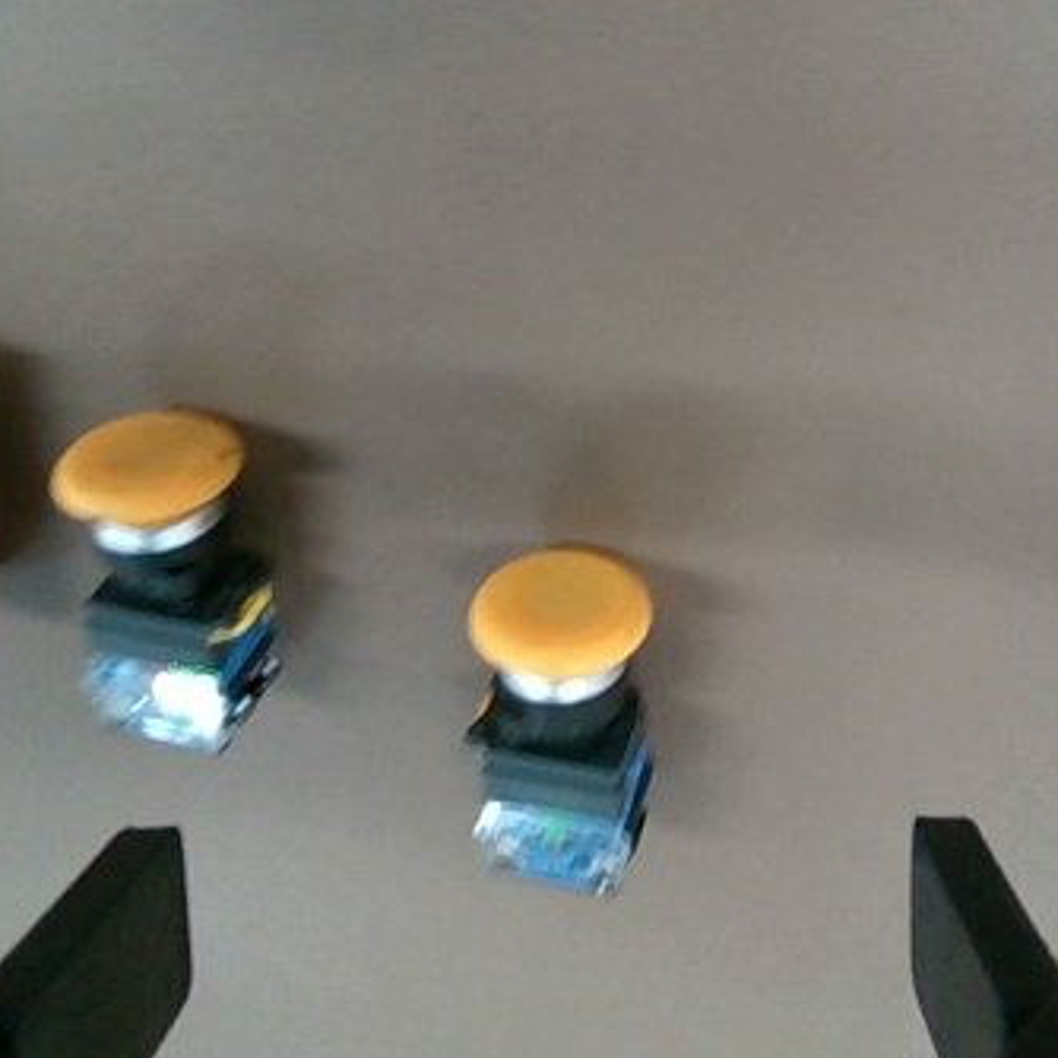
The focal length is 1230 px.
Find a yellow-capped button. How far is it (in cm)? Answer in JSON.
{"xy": [555, 616], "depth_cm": 26.3}
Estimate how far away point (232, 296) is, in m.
0.272
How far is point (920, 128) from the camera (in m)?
0.224
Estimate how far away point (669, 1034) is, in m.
0.352
